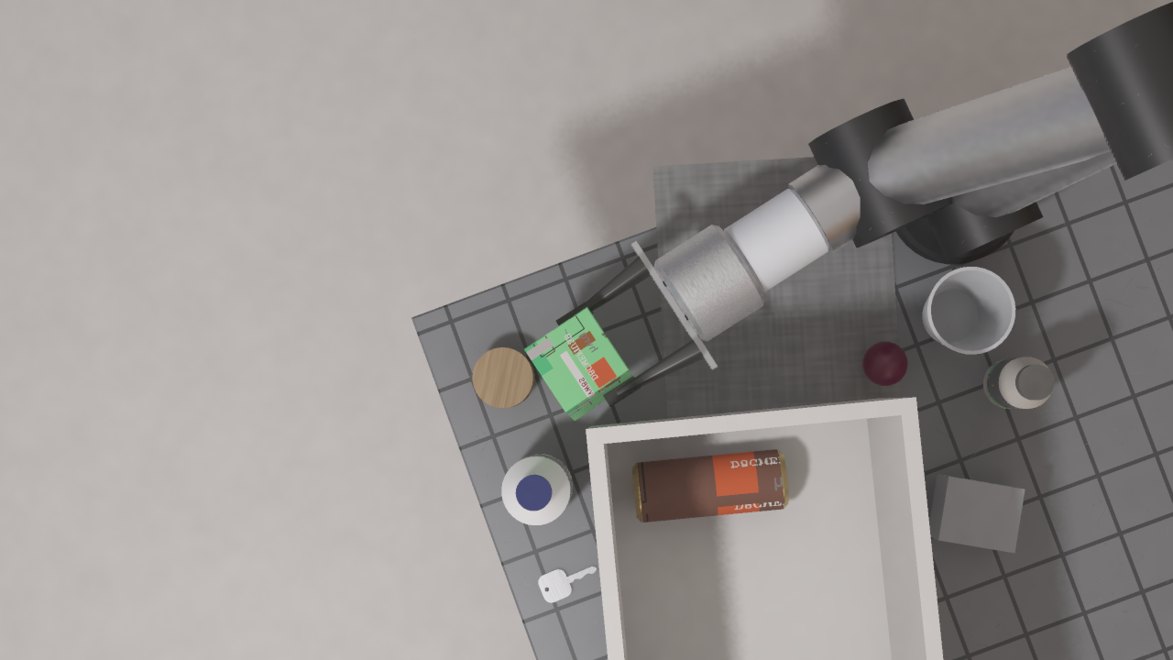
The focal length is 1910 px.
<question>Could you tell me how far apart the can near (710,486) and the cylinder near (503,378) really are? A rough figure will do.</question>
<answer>0.2 meters</answer>
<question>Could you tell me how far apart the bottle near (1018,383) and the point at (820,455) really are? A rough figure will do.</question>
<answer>0.2 meters</answer>
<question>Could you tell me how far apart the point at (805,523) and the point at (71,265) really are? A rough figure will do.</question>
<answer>1.1 meters</answer>
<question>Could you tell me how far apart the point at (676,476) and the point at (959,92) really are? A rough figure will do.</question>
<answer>0.9 meters</answer>
